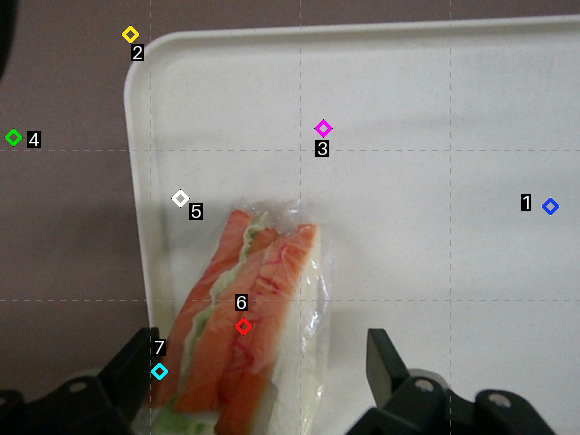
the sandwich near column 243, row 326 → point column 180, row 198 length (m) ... 0.096
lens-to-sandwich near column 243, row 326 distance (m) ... 0.140
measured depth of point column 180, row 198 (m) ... 0.204
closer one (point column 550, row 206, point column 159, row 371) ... point column 159, row 371
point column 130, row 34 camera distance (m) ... 0.192
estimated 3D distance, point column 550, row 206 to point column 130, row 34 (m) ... 0.260
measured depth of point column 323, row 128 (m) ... 0.199
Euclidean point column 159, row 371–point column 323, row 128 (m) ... 0.145
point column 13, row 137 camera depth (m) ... 0.201
